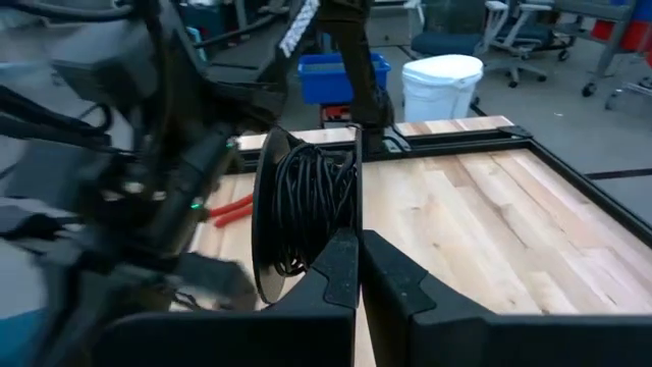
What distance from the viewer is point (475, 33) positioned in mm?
2735

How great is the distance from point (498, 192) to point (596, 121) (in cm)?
266.4

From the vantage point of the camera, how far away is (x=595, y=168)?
2.047m

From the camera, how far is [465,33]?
9.078 feet

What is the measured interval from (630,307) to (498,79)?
359.0cm

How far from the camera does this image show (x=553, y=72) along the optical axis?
3.508 m

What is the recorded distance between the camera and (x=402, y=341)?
63 mm

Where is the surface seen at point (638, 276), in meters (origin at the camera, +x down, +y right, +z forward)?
(0.129, 0.438, 0.461)

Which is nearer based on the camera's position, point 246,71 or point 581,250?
point 246,71

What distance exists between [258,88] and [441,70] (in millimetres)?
1723

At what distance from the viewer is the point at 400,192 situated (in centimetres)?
64.9

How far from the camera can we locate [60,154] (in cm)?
15.3

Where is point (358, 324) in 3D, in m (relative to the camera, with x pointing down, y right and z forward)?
(0.179, 0.039, 0.423)

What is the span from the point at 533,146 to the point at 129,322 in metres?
0.870

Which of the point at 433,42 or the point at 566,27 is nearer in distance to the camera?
the point at 433,42

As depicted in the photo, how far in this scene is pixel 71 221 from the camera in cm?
18.0

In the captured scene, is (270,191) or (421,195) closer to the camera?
(270,191)
